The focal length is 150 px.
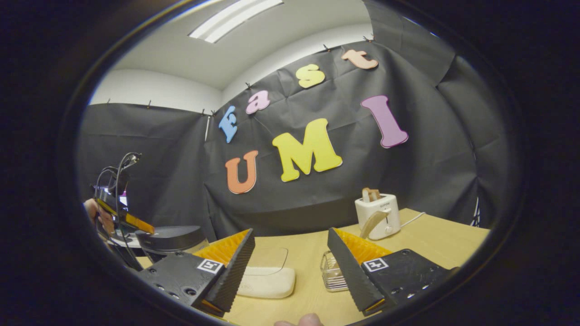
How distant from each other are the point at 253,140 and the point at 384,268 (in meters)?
1.067

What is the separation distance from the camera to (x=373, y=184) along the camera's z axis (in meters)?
0.636

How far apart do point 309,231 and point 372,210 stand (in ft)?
1.415

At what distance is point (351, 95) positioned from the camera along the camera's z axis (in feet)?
2.151

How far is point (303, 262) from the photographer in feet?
1.400

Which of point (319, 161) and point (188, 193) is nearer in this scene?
point (319, 161)

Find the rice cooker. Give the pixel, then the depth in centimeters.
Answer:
(174,237), 24.8 centimeters

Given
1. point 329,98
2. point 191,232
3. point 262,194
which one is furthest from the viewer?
point 262,194

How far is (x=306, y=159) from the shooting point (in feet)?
2.612

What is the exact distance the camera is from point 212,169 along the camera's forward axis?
3.926 ft

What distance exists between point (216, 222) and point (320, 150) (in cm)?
105.9

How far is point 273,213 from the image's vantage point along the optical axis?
870 mm

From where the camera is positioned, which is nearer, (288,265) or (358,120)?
(288,265)

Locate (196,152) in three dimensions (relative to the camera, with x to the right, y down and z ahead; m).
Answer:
(-0.872, -0.257, 1.220)

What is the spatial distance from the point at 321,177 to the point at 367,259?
0.683 metres

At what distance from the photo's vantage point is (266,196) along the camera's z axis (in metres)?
0.905

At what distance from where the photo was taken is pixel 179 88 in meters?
1.256

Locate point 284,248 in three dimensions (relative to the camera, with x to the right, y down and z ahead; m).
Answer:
(-0.016, 0.372, 0.610)

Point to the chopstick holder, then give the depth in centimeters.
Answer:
[332, 272], 23.3 centimeters

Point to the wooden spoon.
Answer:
[374,222]
